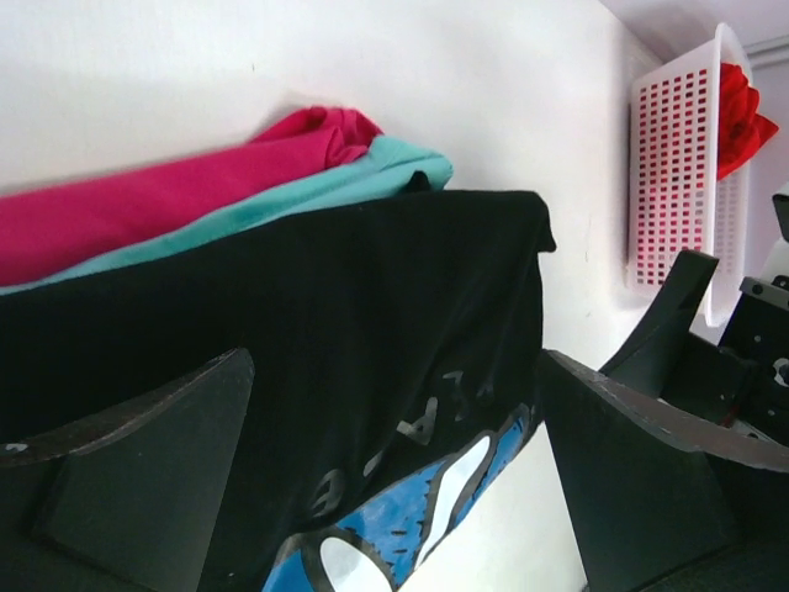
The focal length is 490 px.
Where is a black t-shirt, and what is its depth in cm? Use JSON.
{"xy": [387, 317], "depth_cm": 20.3}
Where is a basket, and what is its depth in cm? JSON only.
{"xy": [681, 209], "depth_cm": 58.3}
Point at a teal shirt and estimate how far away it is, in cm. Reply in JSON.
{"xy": [385, 169], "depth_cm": 24.9}
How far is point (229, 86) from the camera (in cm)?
22.6
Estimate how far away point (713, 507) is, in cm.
6.7
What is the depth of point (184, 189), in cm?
19.7
